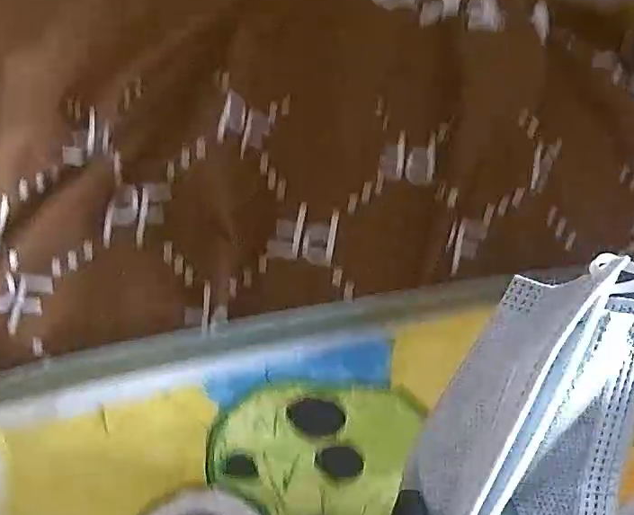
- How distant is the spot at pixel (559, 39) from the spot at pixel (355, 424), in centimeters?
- about 32.2 cm
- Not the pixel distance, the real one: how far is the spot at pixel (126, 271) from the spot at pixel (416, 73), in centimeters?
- about 20.6 cm
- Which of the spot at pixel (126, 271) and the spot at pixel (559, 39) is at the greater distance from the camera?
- the spot at pixel (559, 39)
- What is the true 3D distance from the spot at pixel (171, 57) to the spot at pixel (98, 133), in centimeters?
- about 6.0 cm
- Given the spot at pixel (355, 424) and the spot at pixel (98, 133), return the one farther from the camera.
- the spot at pixel (98, 133)
